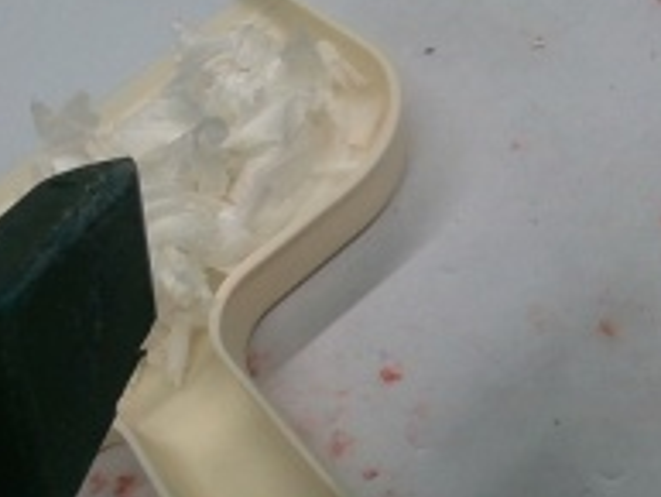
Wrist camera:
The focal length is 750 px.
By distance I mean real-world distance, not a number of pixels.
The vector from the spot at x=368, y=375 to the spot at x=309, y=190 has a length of 44 millimetres.
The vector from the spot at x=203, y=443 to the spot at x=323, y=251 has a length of 50 millimetres.
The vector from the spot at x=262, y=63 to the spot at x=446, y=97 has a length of 49 millimetres.
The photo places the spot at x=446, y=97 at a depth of 197 millimetres.
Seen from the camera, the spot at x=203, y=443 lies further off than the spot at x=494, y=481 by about 23 millimetres.
